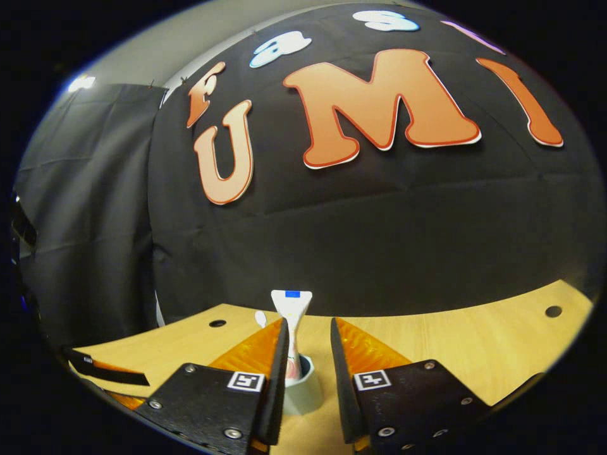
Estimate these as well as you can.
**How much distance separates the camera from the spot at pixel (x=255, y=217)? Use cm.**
I'd estimate 48.7 centimetres.

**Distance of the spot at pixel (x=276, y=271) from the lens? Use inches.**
19.1 inches or so.

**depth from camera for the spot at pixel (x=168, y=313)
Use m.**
Looks like 0.665 metres.

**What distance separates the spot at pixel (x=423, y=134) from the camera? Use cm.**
Maybe 27.0 centimetres.

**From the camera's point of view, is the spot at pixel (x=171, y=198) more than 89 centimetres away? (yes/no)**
no

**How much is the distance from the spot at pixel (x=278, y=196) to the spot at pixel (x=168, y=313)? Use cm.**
Around 76.8 centimetres, point to point.

